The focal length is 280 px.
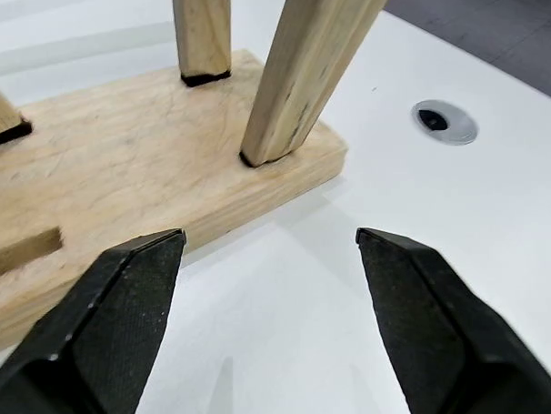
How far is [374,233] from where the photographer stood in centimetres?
9.3

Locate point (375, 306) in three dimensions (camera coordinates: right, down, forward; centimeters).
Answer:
(3.2, 3.2, 8.9)

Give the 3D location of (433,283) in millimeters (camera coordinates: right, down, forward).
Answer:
(35, 17, 60)

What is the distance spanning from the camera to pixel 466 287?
0.06 m

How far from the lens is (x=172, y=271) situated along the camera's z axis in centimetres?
9.3

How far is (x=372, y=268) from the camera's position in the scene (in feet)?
0.30

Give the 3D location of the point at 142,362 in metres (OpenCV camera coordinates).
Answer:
(-0.036, 0.042, 0.073)

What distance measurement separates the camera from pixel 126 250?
0.07 m

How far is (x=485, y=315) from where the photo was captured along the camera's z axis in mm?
57

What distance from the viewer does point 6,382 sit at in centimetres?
6.3

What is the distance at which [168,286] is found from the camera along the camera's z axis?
90 mm

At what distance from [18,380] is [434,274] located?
4.17 inches

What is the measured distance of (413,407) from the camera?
0.07m
